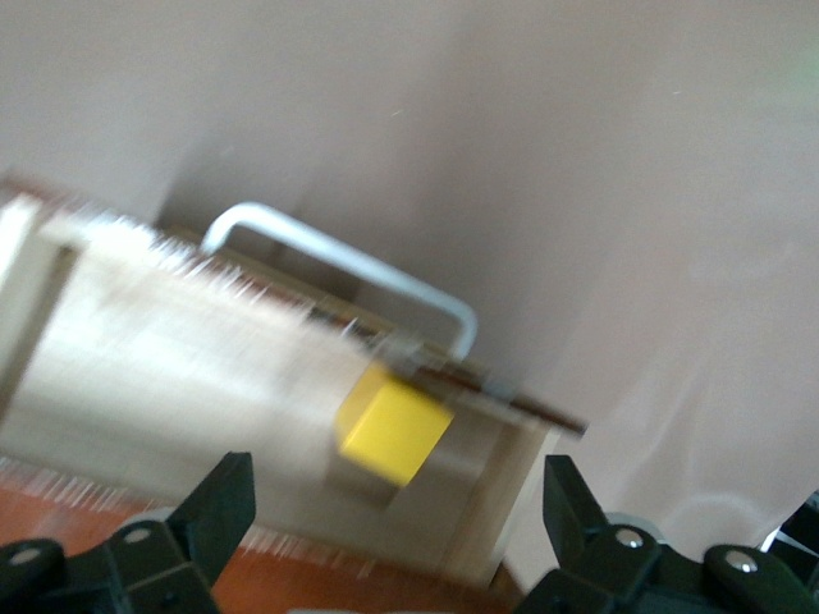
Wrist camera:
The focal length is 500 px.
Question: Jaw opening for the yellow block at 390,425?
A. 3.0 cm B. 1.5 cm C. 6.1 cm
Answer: C

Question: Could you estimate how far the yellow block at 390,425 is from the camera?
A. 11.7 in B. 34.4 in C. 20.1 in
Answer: A

